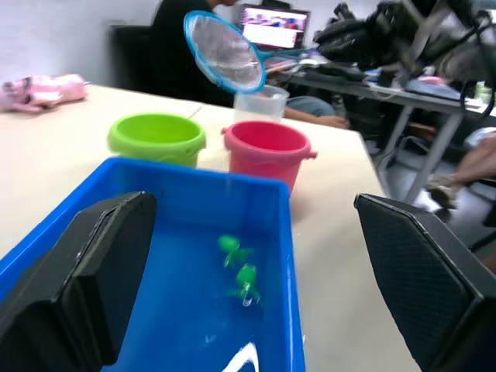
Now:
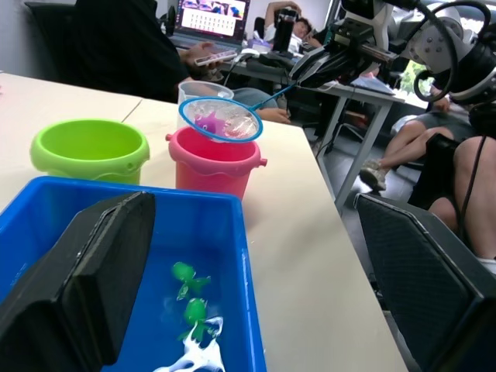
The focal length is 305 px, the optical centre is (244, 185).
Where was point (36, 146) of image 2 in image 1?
[112, 132]
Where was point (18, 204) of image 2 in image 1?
[95, 175]
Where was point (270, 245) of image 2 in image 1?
[318, 237]
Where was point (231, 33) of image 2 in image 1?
[290, 46]
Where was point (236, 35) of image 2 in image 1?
[295, 47]
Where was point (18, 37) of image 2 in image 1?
[104, 54]
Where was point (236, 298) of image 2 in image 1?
[277, 268]
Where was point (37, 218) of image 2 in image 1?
[109, 191]
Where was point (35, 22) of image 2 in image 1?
[118, 42]
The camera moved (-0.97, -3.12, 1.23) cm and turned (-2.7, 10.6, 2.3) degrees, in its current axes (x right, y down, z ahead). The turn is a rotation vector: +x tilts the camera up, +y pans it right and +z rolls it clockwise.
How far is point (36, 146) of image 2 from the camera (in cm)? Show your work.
In image 1: (112, 132)
Lens distortion: small
Corrected for the turn = (112, 132) rotated by (2.7, -10.6, -2.3) degrees = (34, 118)
Disparity in y = 118 − 146 = -28 px
Pixels from centre = 118 − 185 = -67 px
Depth = (focal length × move down − pixels from centre × move ahead) ÷ disparity = (305 × (-3.12) − (-67) × 1.23) ÷ (-28) = (-951.6 − (-82.41)) ÷ (-28) = -869.19 ÷ (-28) = 31.0 cm
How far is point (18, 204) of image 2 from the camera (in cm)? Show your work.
In image 1: (95, 175)
Lens distortion: small
Corrected for the turn = (95, 175) rotated by (2.7, -10.6, -2.3) degrees = (16, 166)
Disparity in y = 166 − 204 = -38 px
Pixels from centre = 166 − 185 = -19 px
Depth = (focal length × move down − pixels from centre × move ahead) ÷ disparity = (305 × (-3.12) − (-19) × 1.23) ÷ (-38) = (-951.6 − (-23.37)) ÷ (-38) = -928.23 ÷ (-38) = 24.4 cm
